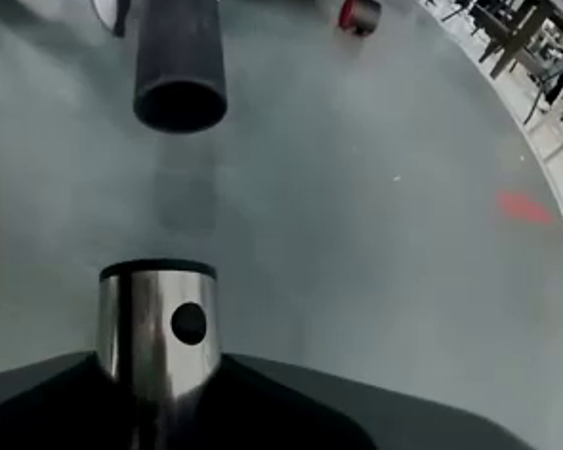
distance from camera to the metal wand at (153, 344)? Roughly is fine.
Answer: The distance from the camera to the metal wand at (153, 344) is 0.08m.
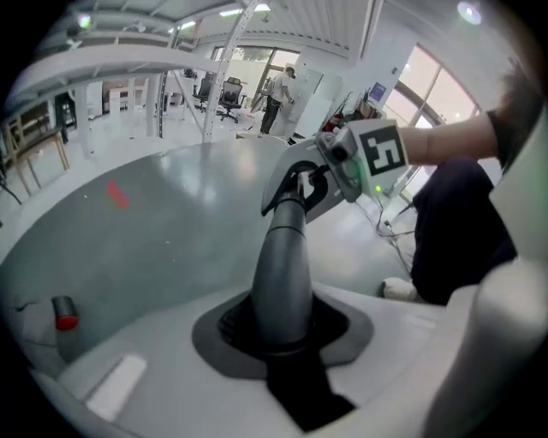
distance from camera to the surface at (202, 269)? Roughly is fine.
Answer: The distance from the camera to the surface at (202, 269) is 0.19m.
